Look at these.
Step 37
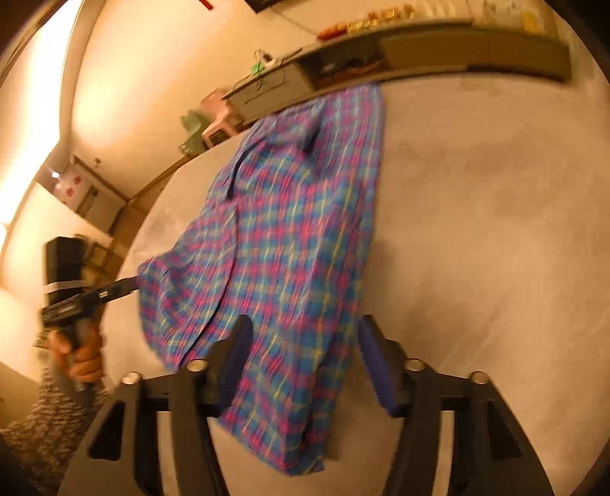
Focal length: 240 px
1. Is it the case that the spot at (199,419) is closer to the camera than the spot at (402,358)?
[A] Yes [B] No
A
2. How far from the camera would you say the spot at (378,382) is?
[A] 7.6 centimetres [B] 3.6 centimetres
A
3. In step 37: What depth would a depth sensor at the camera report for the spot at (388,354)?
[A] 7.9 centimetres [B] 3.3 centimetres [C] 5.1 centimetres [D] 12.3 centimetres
A
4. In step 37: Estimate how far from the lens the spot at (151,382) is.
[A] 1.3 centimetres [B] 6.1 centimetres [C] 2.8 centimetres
B
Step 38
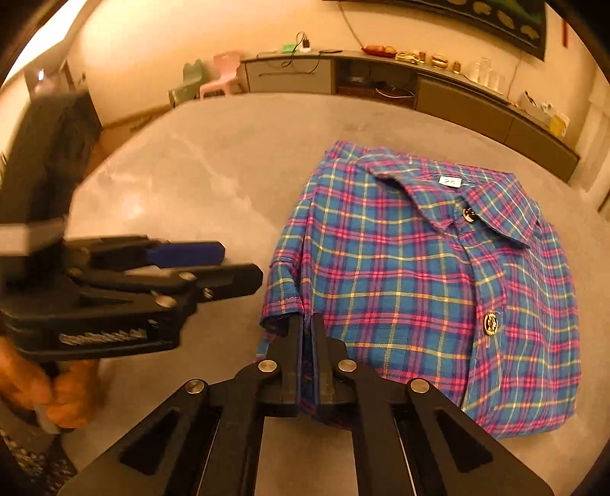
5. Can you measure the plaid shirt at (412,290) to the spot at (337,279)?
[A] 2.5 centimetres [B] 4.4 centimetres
B
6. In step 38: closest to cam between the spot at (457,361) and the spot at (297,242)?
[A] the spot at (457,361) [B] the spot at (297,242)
A
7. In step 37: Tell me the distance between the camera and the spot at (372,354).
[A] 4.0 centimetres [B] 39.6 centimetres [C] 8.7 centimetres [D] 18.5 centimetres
C
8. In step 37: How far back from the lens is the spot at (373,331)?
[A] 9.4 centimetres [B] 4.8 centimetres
A
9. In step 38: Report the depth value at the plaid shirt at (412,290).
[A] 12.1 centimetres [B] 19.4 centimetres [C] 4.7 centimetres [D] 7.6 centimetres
A
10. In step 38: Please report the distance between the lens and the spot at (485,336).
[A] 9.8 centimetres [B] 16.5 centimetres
A
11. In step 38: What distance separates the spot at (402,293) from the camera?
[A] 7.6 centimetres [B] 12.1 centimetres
B
